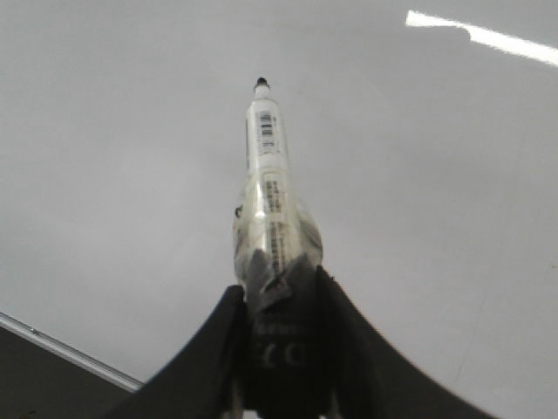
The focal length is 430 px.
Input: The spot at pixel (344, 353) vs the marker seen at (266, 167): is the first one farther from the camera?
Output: no
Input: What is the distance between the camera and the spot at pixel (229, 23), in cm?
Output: 27 cm
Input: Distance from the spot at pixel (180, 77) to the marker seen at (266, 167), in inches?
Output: 7 in
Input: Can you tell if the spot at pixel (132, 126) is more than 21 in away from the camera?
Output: no
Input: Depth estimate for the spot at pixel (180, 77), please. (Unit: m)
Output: 0.29 m
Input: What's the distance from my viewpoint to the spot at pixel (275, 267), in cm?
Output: 10 cm
